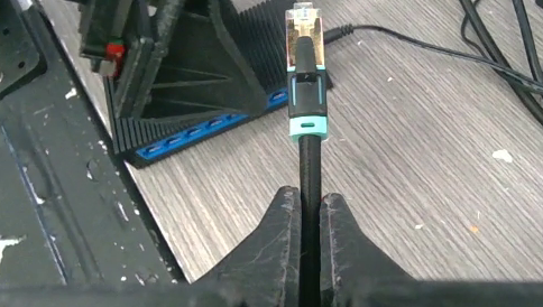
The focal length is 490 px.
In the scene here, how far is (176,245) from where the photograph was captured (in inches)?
12.00

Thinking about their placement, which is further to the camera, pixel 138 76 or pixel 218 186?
pixel 218 186

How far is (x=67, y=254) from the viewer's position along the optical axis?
1.064 feet

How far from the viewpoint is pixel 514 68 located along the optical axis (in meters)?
0.277

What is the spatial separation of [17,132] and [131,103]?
0.594ft

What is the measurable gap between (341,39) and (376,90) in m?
0.046

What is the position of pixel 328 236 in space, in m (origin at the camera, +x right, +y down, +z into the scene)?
(0.012, 0.018, 0.103)

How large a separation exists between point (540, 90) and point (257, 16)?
17.9cm

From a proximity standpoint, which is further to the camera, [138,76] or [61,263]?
[61,263]

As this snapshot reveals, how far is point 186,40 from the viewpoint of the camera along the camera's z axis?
23.0cm

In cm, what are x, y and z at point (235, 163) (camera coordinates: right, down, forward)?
(-2.2, 0.6, 31.2)

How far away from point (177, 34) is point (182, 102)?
0.149 ft

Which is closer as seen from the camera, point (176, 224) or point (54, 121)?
point (176, 224)

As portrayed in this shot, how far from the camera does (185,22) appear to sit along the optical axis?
221 millimetres

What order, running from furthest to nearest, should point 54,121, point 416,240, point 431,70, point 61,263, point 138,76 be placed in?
1. point 54,121
2. point 61,263
3. point 431,70
4. point 416,240
5. point 138,76

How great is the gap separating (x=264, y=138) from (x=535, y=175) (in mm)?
162

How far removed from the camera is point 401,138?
28.4 cm

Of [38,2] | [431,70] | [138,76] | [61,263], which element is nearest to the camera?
[138,76]

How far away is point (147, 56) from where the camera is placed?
216 mm

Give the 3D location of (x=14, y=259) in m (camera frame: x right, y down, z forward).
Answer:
(-0.166, 0.068, 0.333)

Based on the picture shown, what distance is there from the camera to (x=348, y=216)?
116mm

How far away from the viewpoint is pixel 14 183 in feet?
1.165

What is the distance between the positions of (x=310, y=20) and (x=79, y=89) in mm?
271
